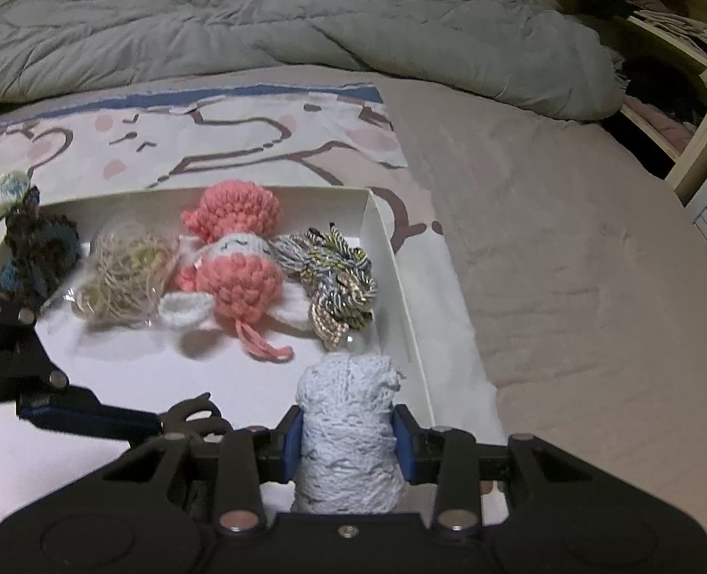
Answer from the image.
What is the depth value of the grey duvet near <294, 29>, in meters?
0.585 meters
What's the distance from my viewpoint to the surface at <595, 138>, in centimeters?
69.6 centimeters
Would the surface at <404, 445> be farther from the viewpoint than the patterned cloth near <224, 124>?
no
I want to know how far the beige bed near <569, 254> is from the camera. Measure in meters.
0.397 meters
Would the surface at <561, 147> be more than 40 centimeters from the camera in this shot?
yes
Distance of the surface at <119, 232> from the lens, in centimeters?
24.0 centimeters
